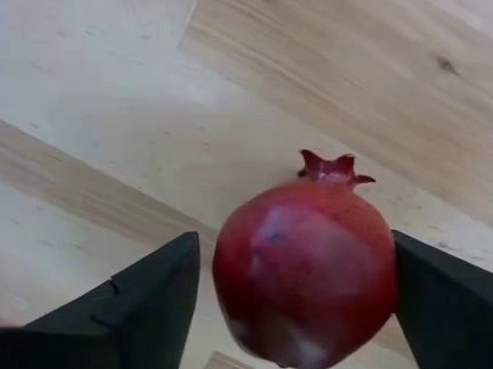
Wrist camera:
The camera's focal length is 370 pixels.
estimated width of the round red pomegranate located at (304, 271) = 1.8 in.
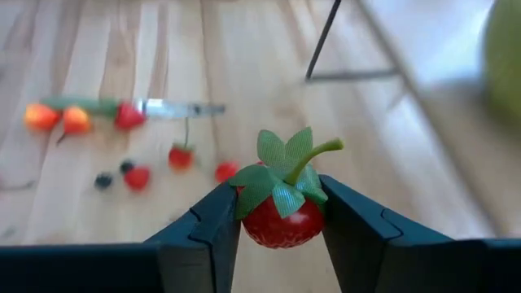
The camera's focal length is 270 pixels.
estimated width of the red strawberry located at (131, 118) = 1.0 in.
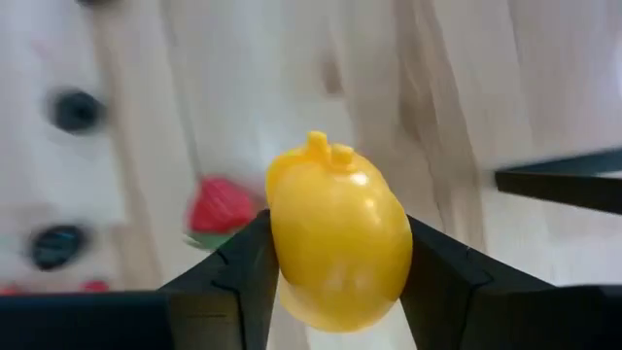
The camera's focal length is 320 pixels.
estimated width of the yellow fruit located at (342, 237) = 1.4 in.
